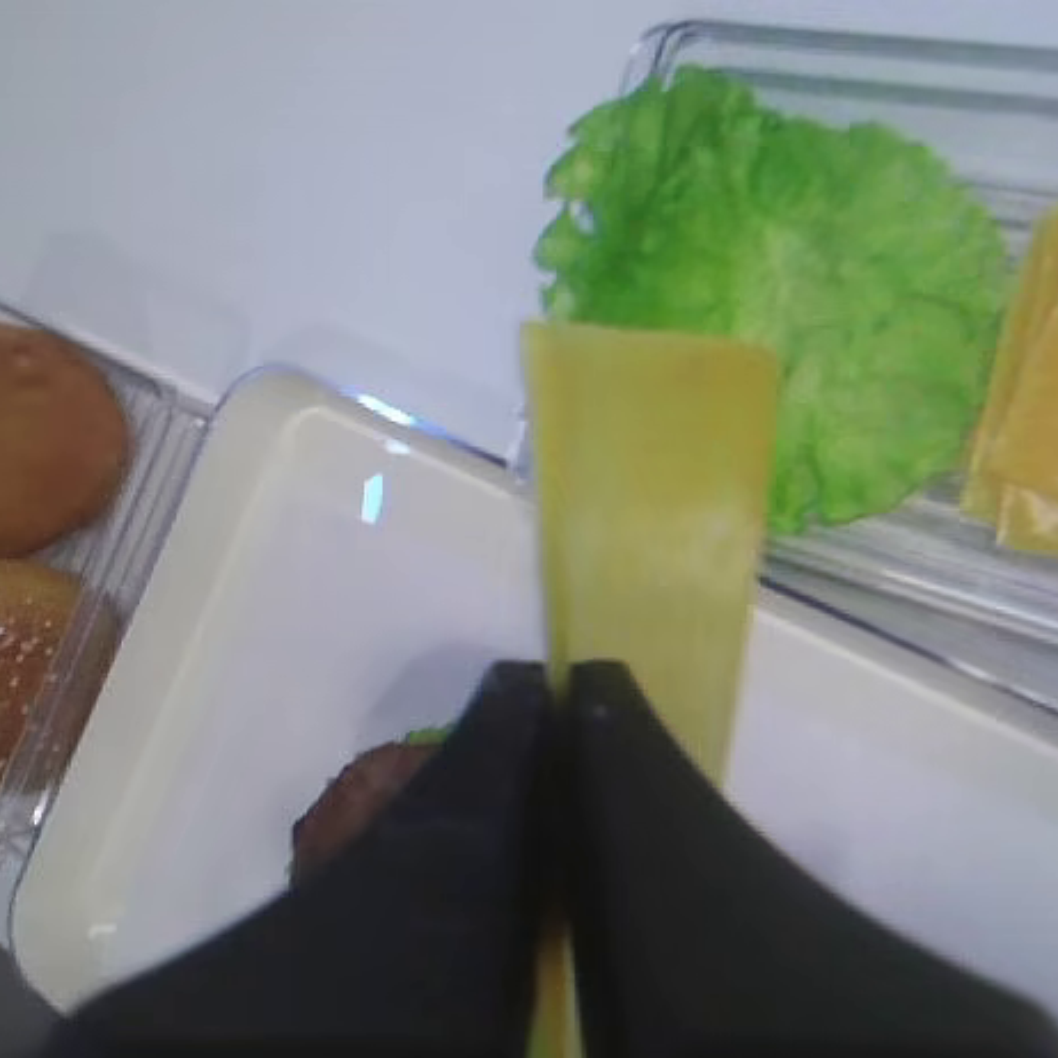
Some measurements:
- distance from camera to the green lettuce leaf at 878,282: 0.305 metres
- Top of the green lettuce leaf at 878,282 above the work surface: 0.092 metres
